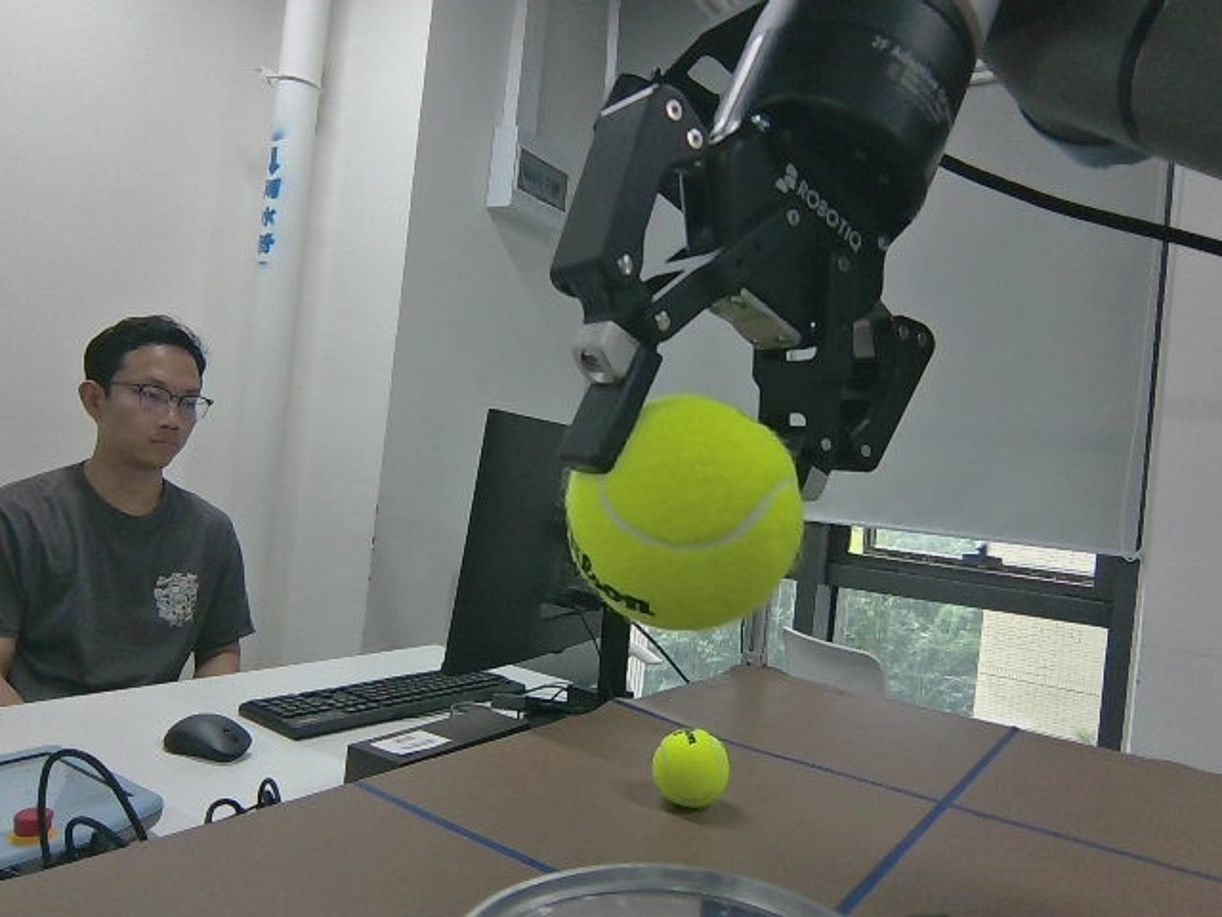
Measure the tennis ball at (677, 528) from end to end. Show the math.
True size ≈ 6.6 cm
Edge pixels: (602, 596), (777, 438)
Size in the image = √((777 − 602)² + (596 − 438)²) = 236 px
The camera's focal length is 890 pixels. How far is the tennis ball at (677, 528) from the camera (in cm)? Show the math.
Distance from the camera = focal length × true size ÷ size in the image = 890 × 6.6 ÷ 236 = 24.9 cm
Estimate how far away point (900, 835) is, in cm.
77.1
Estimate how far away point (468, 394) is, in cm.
259.8
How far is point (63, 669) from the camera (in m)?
1.45
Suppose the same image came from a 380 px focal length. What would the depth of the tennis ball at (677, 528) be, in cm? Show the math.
Distance from the camera = focal length × true size ÷ size in the image = 380 × 6.6 ÷ 236 = 10.6 cm
